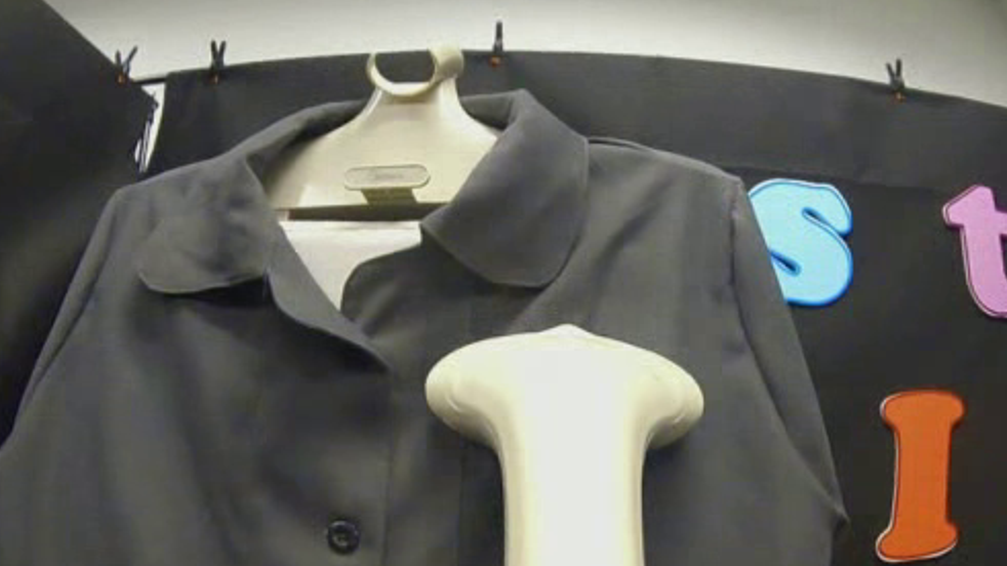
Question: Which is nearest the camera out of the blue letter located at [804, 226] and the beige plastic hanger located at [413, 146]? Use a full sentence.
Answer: When the blue letter located at [804, 226] and the beige plastic hanger located at [413, 146] are compared by distance to the camera, the closer is the beige plastic hanger.

